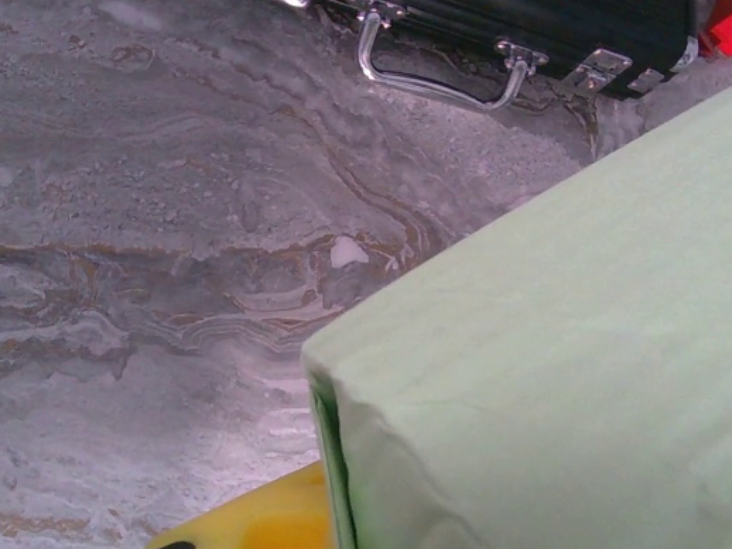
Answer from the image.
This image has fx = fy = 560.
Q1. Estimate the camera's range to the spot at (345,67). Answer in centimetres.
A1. The camera is 34.0 cm from the spot at (345,67).

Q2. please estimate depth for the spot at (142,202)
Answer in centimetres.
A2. Roughly 29.4 cm.

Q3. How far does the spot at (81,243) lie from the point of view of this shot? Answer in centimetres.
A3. It's 28.2 cm away.

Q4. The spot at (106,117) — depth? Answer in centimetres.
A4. Estimated at 29.8 cm.

